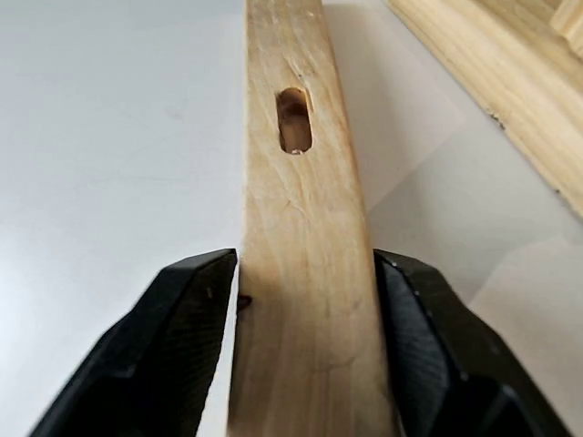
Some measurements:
Q1. What depth does the camera see the spot at pixel (281, 147) at?
A1. 10.7cm.

Q2. What distance separates the spot at pixel (271, 410) from the camera?
A2. 6.8cm.

Q3. Tell me the distance from the camera to the spot at pixel (322, 133).
A3. 10.8cm.

Q4. The spot at pixel (261, 388) is how far from the camera?
A4. 7.0cm.

Q5. What's the as-the-crow-flies distance from the spot at pixel (348, 281) to the spot at pixel (261, 388)?
A5. 3.7cm.

